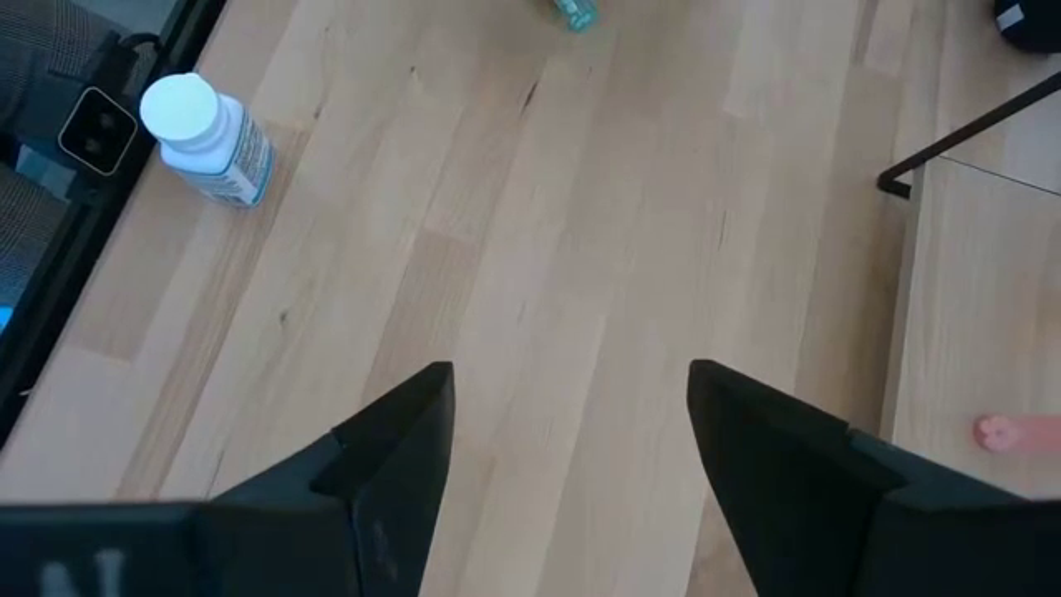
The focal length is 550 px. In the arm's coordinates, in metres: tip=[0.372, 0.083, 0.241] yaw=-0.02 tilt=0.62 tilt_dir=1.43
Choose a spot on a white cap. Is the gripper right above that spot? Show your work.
White cap: at (183, 100)
Going straight down, the gripper lands at: (510, 425)
Gap right in the image ≈ -0.184 m
Gap up in the image ≈ 0.167 m
Image right, in the arm's axes = (cos(yaw), sin(yaw)) = (cos(-0.02), sin(-0.02)) = (1.000, -0.020)
Image up, in the arm's axes = (-sin(yaw), cos(yaw)) = (0.020, 1.000)
Move = gap right · image right + gap up · image up = -0.184 · (1.000, -0.020) + 0.167 · (0.020, 1.000) = (-0.181, 0.171) m
New position = tip + move = (0.372, 0.083) + (-0.181, 0.171) = (0.191, 0.254) m
Distance to move = √((-0.181)² + 0.171²) = 0.249 m
Lined up (within 0.02 m)? 0.249 ≥ 0.02, so no
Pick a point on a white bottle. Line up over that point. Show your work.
White bottle: at (204, 130)
Going straight down, the gripper lands at: (510, 425)
Gap right in the image ≈ -0.172 m
Gap up in the image ≈ 0.151 m
Image right, in the arm's axes = (cos(yaw), sin(yaw)) = (cos(-0.02), sin(-0.02)) = (1.000, -0.020)
Image up, in the arm's axes = (-sin(yaw), cos(yaw)) = (0.020, 1.000)
Move = gap right · image right + gap up · image up = -0.172 · (1.000, -0.020) + 0.151 · (0.020, 1.000) = (-0.169, 0.154) m
New position = tip + move = (0.372, 0.083) + (-0.169, 0.154) = (0.203, 0.237) m
Distance to move = √((-0.169)² + 0.154²) = 0.229 m
Lined up already (within 0.02 m)? 0.229 ≥ 0.02, so no
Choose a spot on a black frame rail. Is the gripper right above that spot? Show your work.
Black frame rail: at (1025, 101)
Going straight down, the gripper lands at: (510, 425)
Gap right in the image ≈ 0.286 m
Gap up in the image ≈ 0.177 m
Image right, in the arm's axes = (cos(yaw), sin(yaw)) = (cos(-0.02), sin(-0.02)) = (1.000, -0.020)
Image up, in the arm's axes = (-sin(yaw), cos(yaw)) = (0.020, 1.000)
Move = gap right · image right + gap up · image up = 0.286 · (1.000, -0.020) + 0.177 · (0.020, 1.000) = (0.290, 0.171) m
New position = tip + move = (0.372, 0.083) + (0.290, 0.171) = (0.662, 0.254) m
Distance to move = √(0.290² + 0.171²) = 0.337 m
Lined up (within 0.02 m)? 0.337 ≥ 0.02, so no
